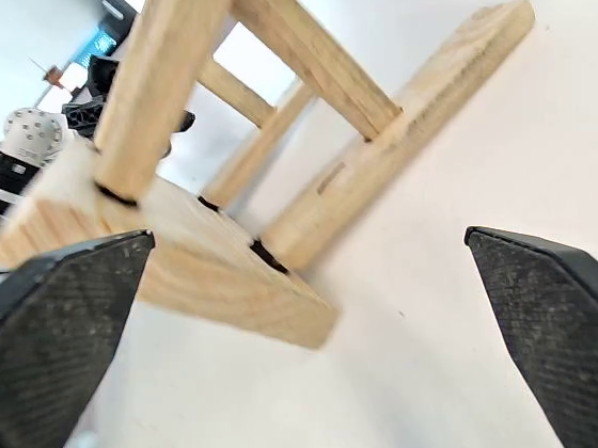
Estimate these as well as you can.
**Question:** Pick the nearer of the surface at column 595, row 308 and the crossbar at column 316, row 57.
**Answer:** The surface at column 595, row 308

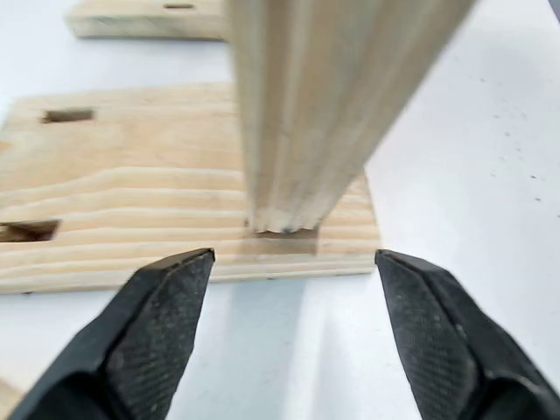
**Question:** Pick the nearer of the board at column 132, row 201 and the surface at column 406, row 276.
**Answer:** The surface at column 406, row 276

